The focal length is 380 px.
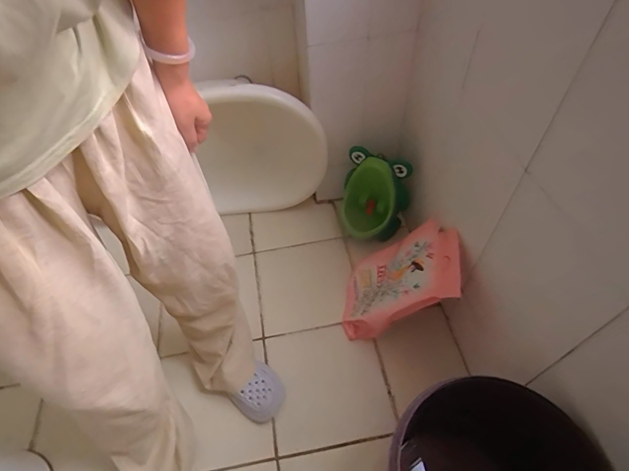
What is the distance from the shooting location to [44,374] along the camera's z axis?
0.49m

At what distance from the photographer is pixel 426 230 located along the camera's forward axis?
1044 mm

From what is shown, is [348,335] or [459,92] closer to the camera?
[459,92]

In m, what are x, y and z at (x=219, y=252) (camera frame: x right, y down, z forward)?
(-0.170, 0.031, 0.669)

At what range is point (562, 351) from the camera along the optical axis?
2.281 feet

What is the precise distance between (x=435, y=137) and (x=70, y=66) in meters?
0.87

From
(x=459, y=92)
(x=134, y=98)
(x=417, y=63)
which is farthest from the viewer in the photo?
(x=417, y=63)

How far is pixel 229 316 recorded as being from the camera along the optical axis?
32.23 inches

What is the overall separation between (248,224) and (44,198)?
3.044ft

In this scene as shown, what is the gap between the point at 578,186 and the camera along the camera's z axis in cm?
54.2

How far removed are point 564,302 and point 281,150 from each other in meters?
0.78

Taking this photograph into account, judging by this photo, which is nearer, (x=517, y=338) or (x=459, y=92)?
(x=517, y=338)

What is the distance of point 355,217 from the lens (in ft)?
4.09

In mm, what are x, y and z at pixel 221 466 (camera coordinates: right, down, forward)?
(-220, 542, 881)

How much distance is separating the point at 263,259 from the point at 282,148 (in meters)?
0.37

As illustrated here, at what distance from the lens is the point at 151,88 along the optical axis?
18.57 inches

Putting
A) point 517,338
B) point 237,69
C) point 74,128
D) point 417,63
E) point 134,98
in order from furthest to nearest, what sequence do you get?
point 237,69
point 417,63
point 517,338
point 134,98
point 74,128

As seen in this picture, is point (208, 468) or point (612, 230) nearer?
point (612, 230)

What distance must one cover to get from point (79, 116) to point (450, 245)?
779 mm

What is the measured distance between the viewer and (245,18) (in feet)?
3.63

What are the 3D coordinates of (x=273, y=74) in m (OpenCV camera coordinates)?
(-0.133, -0.523, 1.223)

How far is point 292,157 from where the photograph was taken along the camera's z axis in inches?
43.18

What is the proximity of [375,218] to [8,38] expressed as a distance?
3.450 feet
